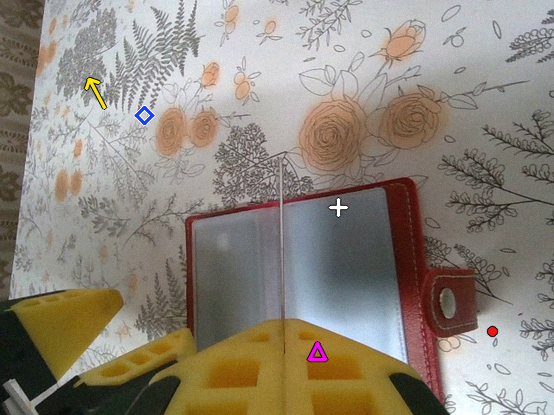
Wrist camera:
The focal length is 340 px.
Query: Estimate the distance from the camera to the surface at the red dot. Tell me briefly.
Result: I'd say 0.129m.
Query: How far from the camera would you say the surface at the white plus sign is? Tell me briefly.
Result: The depth is 0.174m.
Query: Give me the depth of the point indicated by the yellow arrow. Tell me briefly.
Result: 0.374m.
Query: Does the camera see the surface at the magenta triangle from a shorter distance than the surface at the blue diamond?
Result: yep
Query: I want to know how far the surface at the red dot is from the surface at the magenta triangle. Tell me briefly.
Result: Somewhere around 0.096m.
